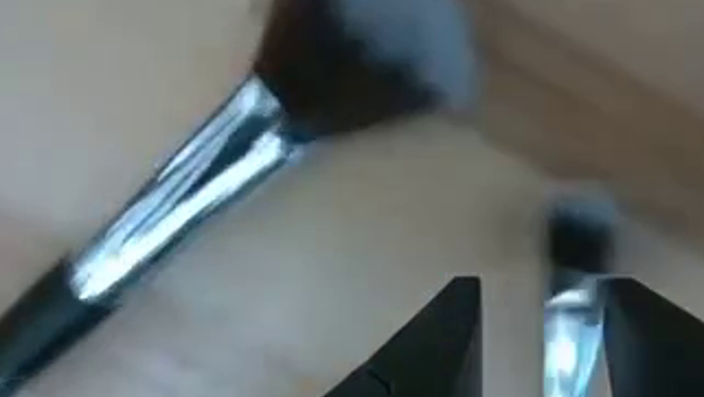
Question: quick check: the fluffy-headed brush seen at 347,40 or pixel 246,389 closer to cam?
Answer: The fluffy-headed brush seen at 347,40.

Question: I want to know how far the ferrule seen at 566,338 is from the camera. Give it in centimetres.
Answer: Approx. 12.0 cm.

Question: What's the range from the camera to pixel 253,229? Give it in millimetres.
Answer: Approx. 131 mm.

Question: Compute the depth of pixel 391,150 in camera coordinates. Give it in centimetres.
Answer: Approx. 11.8 cm.

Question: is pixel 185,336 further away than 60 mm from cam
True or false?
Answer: True.

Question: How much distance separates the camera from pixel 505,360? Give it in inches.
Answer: Approx. 5.1 in.

